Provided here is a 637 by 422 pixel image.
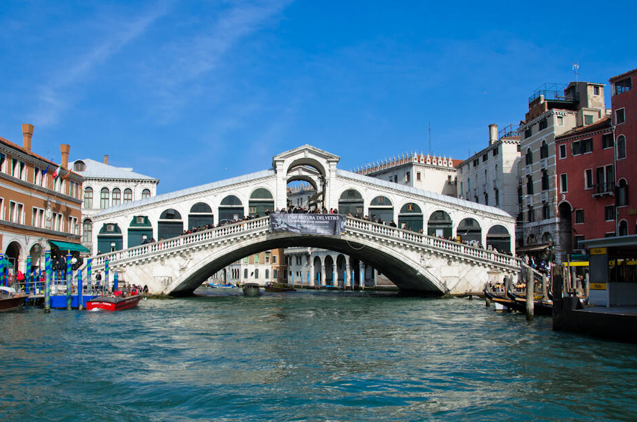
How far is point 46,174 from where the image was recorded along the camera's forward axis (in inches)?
1209

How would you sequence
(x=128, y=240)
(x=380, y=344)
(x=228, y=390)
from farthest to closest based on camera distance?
(x=128, y=240), (x=380, y=344), (x=228, y=390)

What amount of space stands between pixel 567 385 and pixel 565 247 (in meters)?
26.4

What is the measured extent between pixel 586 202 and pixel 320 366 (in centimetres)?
2517

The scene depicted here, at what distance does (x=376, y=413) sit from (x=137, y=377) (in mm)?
4165

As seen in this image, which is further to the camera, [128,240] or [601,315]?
[128,240]

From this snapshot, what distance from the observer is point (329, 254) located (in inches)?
2151

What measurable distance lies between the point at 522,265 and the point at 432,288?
14.9ft

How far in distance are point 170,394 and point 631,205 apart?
26004mm

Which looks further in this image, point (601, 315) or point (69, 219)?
point (69, 219)

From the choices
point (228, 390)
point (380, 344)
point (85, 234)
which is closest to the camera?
point (228, 390)

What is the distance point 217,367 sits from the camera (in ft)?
34.6

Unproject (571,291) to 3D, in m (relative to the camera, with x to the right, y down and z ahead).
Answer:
(8.37, 2.65, 20.04)

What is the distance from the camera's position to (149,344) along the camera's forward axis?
13378 mm

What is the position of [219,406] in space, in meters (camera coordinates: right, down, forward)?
(-1.29, 2.56, 7.82)

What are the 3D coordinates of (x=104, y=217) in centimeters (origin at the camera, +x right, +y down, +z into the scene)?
(-1140, 33, 3192)

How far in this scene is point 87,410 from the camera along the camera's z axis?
7.56 meters

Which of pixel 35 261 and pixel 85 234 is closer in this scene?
pixel 35 261

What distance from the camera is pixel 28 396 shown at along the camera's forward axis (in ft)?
26.9

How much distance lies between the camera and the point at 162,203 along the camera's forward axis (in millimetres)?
32384

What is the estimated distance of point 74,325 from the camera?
677 inches

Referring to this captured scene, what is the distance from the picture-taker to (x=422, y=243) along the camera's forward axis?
28886 mm

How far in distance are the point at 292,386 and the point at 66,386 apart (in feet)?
11.0
